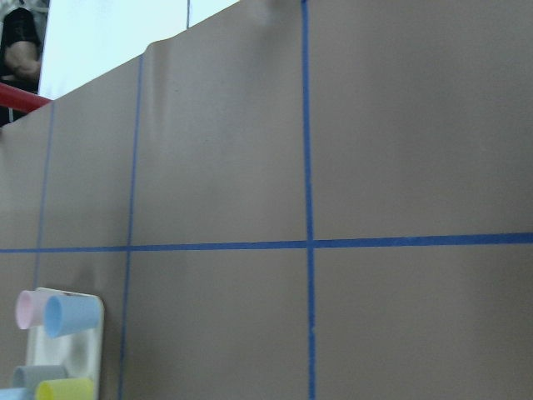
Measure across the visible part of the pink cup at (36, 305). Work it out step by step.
Actual span ≈ 6.6 cm
Endpoints: (35, 325), (37, 291)
Apparent span = √((37 − 35)² + (325 − 291)²) = 34 px
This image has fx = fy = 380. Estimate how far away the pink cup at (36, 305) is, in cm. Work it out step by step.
Distance from the camera = focal length × actual span ÷ apparent span = 380 × 6.6 ÷ 34 = 73.8 cm
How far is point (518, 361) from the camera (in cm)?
33.8
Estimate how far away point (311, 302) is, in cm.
47.2
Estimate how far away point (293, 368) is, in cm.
47.3
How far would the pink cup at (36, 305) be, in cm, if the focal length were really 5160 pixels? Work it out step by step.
Distance from the camera = focal length × actual span ÷ apparent span = 5160 × 6.6 ÷ 34 = 1001.6 cm
